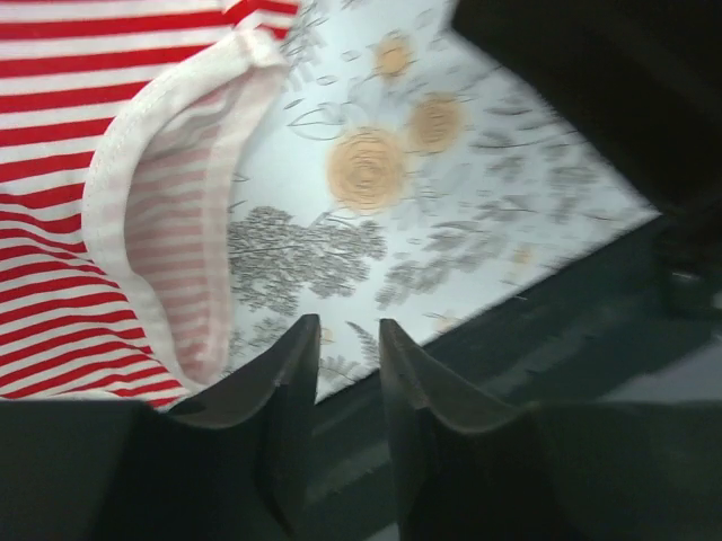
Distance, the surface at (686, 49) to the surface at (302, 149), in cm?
15.3 cm.

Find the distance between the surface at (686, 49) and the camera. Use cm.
9.1 cm.

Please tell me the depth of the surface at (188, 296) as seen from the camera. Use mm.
220 mm.

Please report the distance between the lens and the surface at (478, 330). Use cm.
27.8 cm.

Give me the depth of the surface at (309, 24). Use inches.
7.7 in.

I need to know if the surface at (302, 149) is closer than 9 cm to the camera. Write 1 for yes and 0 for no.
0

